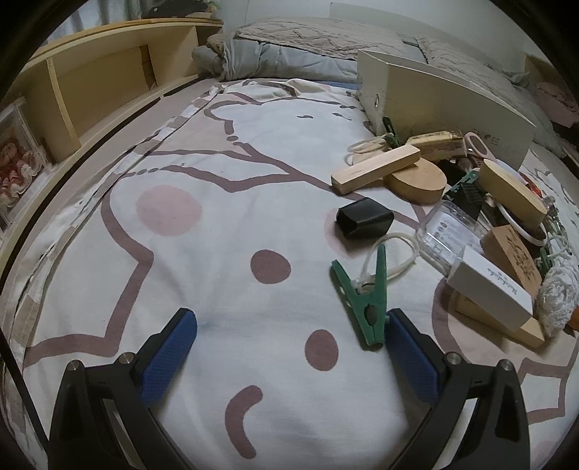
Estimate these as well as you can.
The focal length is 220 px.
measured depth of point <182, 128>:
25 centimeters
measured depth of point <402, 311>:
11 centimeters
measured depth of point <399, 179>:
17 centimeters
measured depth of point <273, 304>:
11 centimeters
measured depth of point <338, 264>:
12 centimeters
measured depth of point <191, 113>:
27 centimeters
